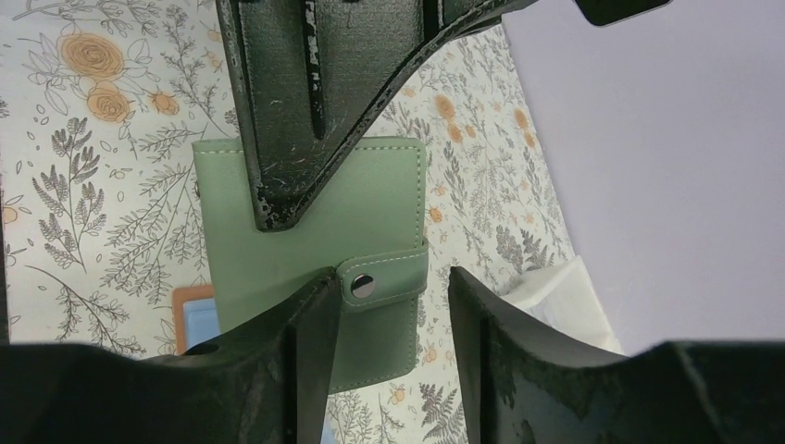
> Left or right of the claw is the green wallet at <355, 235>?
left
